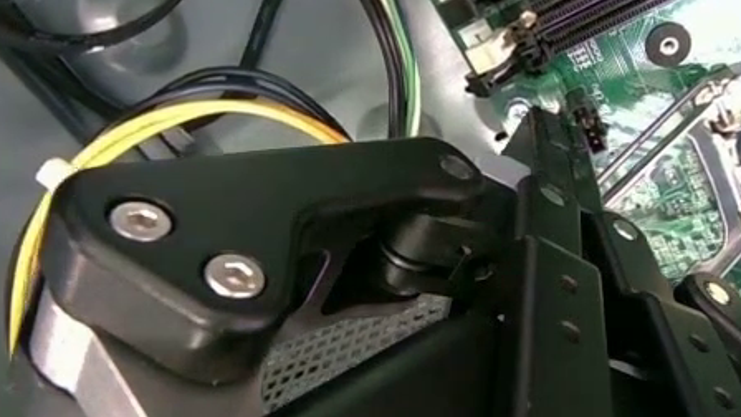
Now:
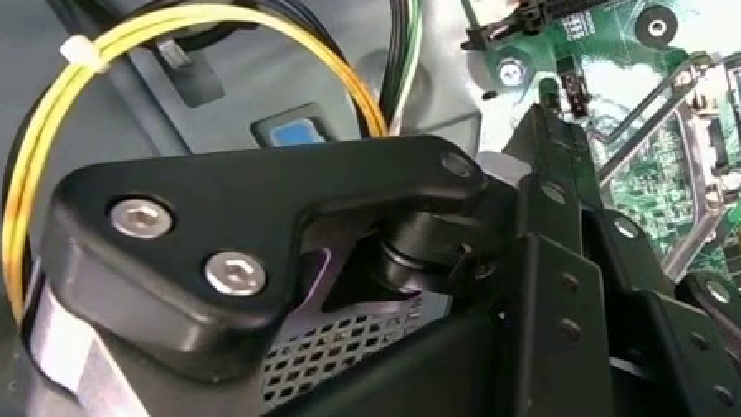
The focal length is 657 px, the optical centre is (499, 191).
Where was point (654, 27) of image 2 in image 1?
[665, 46]
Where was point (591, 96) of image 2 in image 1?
[607, 126]
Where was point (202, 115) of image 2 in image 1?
hidden
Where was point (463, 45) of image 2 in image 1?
[466, 89]
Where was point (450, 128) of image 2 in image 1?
hidden
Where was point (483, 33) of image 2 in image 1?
[483, 80]
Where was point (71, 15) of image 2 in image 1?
[72, 112]
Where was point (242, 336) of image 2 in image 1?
on the gripper
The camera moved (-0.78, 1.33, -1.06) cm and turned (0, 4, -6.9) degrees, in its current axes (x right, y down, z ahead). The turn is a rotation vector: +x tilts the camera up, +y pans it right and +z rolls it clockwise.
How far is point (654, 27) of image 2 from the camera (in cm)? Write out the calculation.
Same point in image 1: (665, 46)
Lens distortion: small
With the camera's turn undone = (665, 46) rotated by (0, -4, 6.9) degrees = (633, 66)
Parallax in y = 66 - 27 = 39 px
Pixels from centre = 66 - 191 = -125 px
Depth = (focal length * move down - pixels from centre * move ahead) / parallax = (657 * 1.33 - (-125) * (-1.06)) / 39 = (873.81 - 132.5) / 39 = 741.31 / 39 = 19.0 cm
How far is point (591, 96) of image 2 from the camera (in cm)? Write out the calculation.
Same point in image 1: (607, 126)
Lens distortion: small
With the camera's turn undone = (607, 126) rotated by (0, -4, 6.9) degrees = (567, 137)
Parallax in y = 137 - 96 = 41 px
Pixels from centre = 137 - 191 = -54 px
Depth = (focal length * move down - pixels from centre * move ahead) / parallax = (657 * 1.33 - (-54) * (-1.06)) / 41 = (873.81 - 57.24) / 41 = 816.57 / 41 = 19.9 cm
